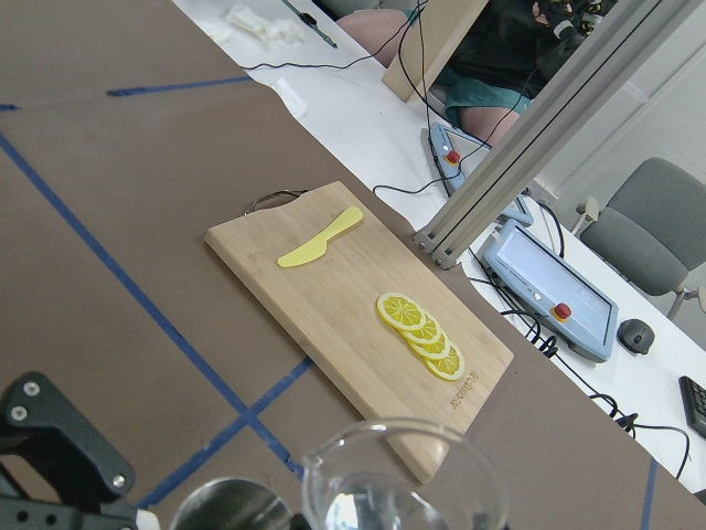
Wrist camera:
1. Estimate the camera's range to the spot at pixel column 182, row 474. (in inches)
The spot at pixel column 182, row 474 sits about 15.0 inches away.
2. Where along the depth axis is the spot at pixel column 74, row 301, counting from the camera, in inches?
The spot at pixel column 74, row 301 sits about 16.7 inches away.
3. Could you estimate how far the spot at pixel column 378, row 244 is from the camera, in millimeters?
Maybe 655 millimeters.
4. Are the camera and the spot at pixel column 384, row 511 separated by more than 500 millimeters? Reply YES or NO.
NO.
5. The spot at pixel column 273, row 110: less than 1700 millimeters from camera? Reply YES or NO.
YES.
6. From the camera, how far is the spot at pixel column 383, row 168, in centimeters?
It's roughly 104.8 centimeters from the lens.
